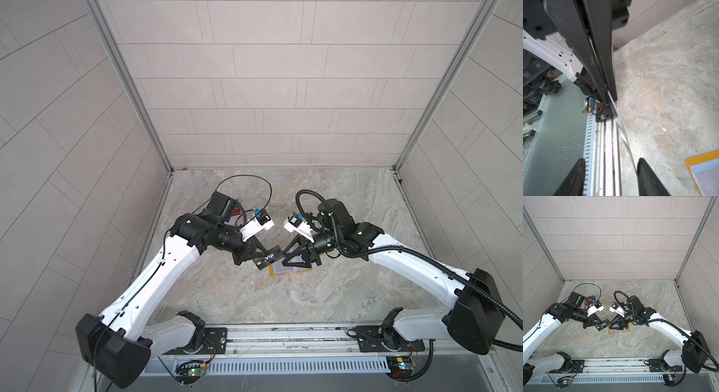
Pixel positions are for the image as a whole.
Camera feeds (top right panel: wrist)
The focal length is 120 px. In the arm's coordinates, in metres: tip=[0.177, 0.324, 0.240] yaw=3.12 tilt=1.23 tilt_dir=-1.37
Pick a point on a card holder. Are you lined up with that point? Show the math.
Card holder: at (713, 152)
Going straight down, the gripper lands at: (667, 189)
Offset right in the picture ≈ 0.098 m
Offset up in the picture ≈ 0.046 m
Picture right, in the arm's axes = (cos(yaw), sin(yaw)) = (cos(3.12), sin(3.12)) = (-1.000, 0.022)
Picture up, in the arm's axes = (-sin(yaw), cos(yaw)) = (-0.022, -1.000)
Move = offset right × picture right + offset up × picture up = 0.098 × (-1.000, 0.022) + 0.046 × (-0.022, -1.000) = (-0.099, -0.044) m
Goal = tip + move = (0.177, 0.324) + (-0.099, -0.044) = (0.078, 0.280) m
Length of the move = √((-0.099)² + (-0.044)²) = 0.108 m
Lined up (within 0.02 m)? 0.108 ≥ 0.02, so no
